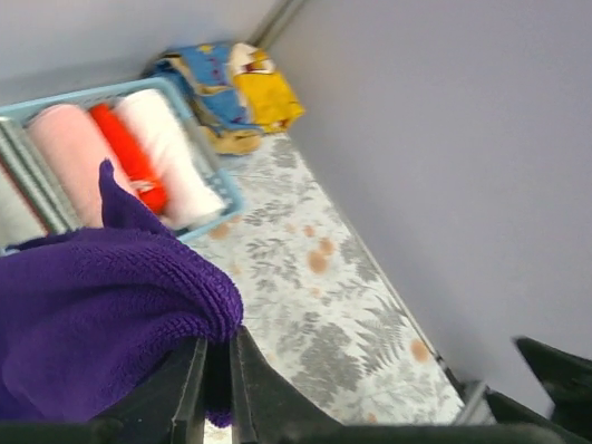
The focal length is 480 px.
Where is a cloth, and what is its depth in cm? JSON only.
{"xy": [143, 111], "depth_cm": 59.1}
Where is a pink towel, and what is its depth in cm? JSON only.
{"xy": [68, 138], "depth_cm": 51.8}
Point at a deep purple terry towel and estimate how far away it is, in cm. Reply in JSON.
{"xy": [104, 281], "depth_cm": 13.3}
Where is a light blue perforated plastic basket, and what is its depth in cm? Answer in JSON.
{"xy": [21, 111], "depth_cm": 50.5}
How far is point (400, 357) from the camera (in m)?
0.81
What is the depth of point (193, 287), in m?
0.13
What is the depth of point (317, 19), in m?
0.78
